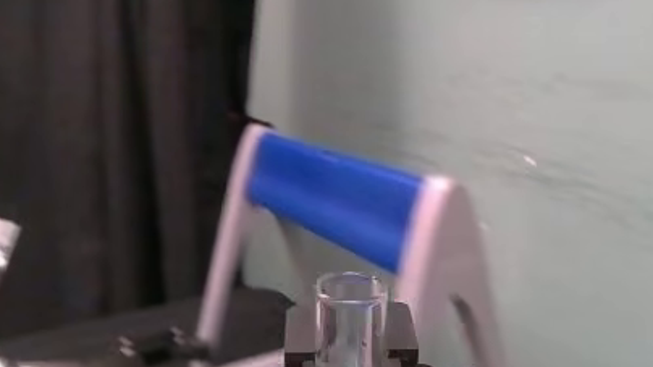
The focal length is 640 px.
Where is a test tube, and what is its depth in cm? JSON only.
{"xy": [353, 337], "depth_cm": 15.1}
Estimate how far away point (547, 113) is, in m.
0.809
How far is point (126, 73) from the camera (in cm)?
111.0
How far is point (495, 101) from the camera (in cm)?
88.3
